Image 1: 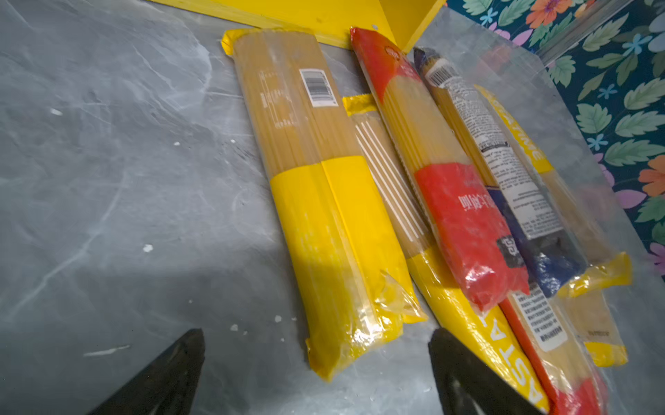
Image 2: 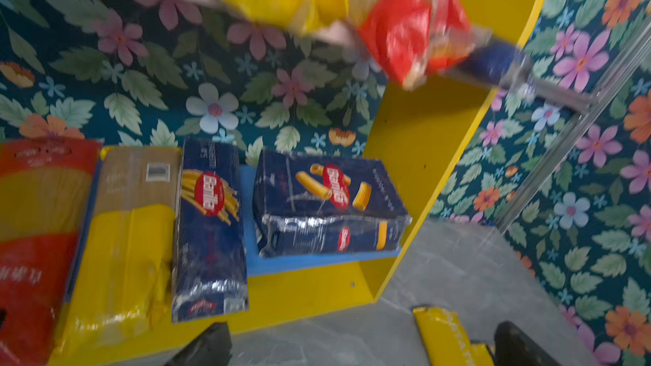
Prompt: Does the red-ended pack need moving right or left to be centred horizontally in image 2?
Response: Right

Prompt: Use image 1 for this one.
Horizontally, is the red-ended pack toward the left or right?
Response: Right

